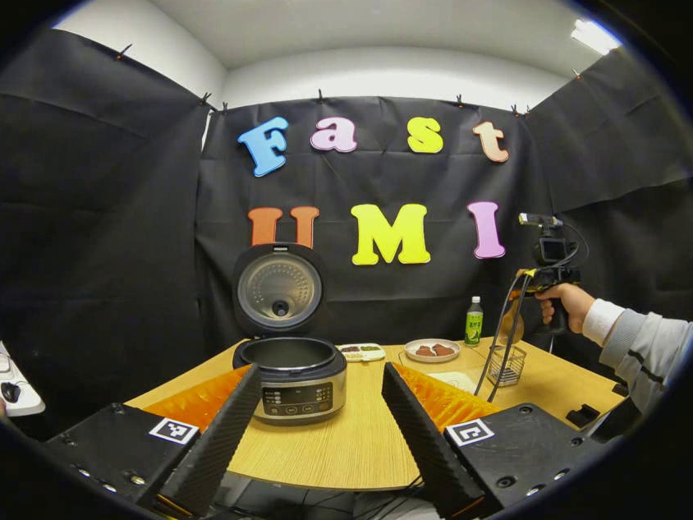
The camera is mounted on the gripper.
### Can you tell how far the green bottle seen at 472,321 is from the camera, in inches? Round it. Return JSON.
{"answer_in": 34}

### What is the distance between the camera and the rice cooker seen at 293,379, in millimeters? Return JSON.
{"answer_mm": 391}

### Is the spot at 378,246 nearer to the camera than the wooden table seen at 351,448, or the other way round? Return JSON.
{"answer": "wooden table seen at 351,448"}

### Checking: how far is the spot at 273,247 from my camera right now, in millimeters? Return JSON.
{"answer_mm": 554}

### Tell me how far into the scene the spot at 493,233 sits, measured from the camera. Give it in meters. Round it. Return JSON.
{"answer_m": 1.08}

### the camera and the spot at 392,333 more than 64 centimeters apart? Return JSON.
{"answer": true}

